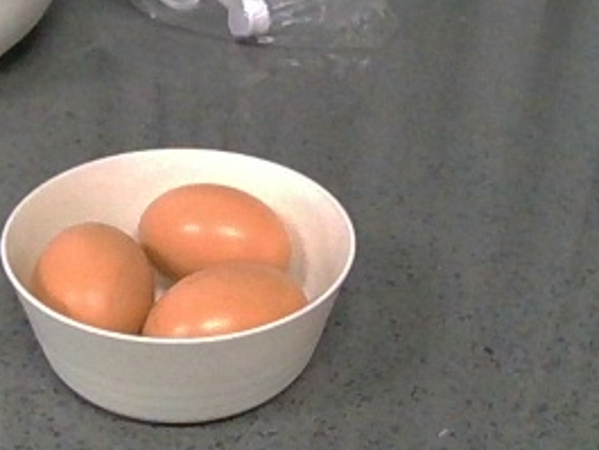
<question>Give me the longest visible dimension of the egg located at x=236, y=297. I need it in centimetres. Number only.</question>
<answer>4.8</answer>
